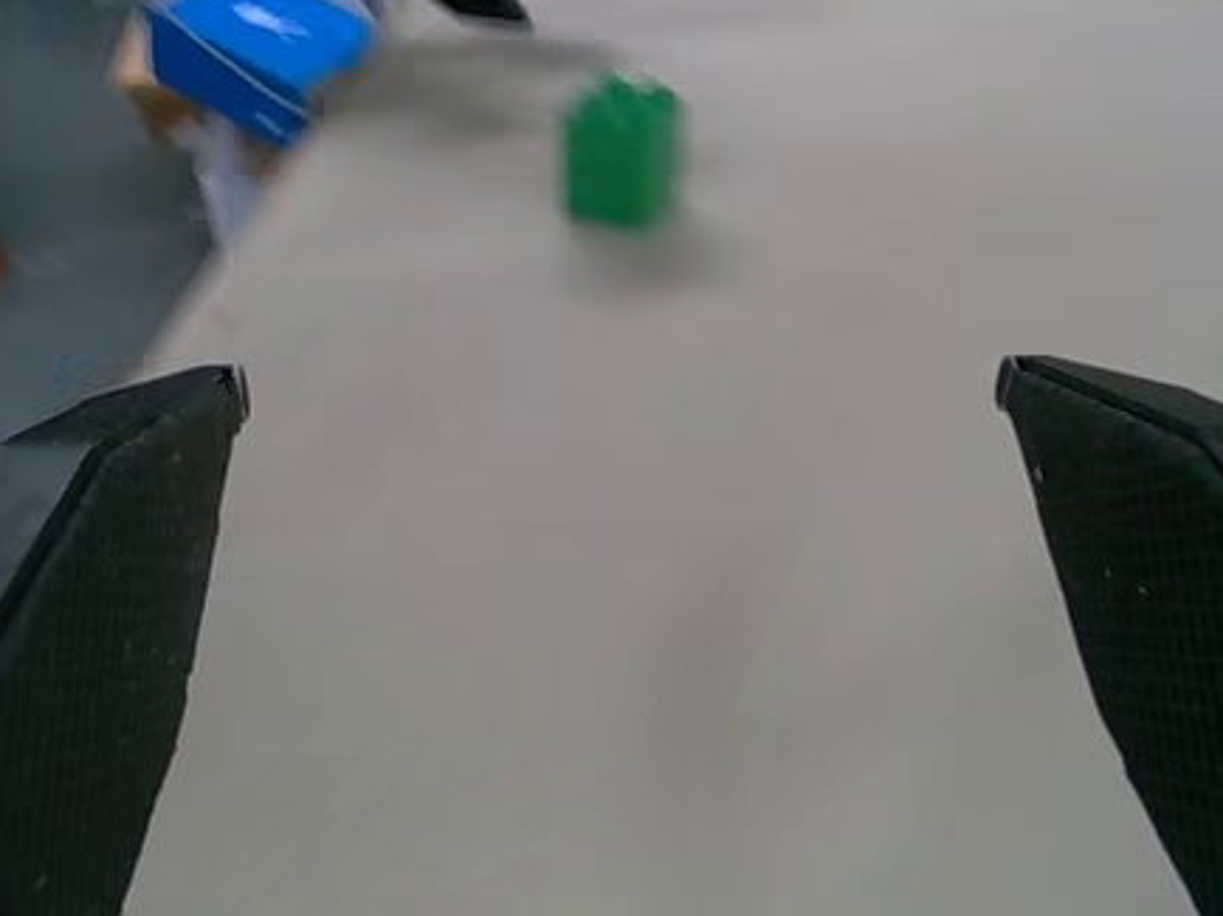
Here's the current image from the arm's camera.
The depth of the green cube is 0.35 metres.
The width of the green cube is 0.04 metres.
